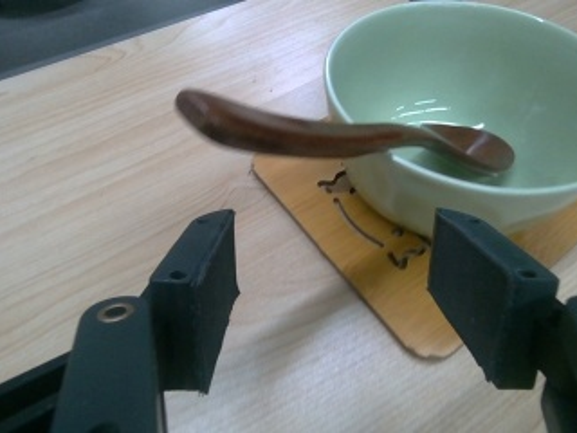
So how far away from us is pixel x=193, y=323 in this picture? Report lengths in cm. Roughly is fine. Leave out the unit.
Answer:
7
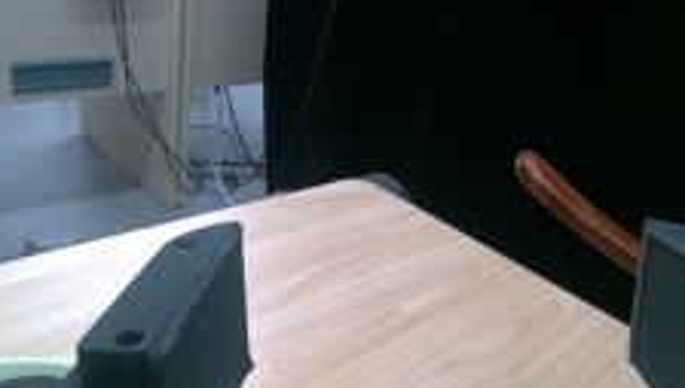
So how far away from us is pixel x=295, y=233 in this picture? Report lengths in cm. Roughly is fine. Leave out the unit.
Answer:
54
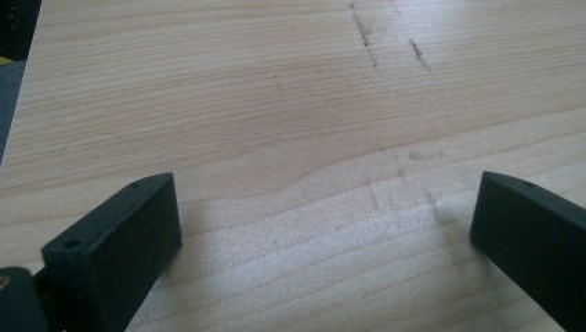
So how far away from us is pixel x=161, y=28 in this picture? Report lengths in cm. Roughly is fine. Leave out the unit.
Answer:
14
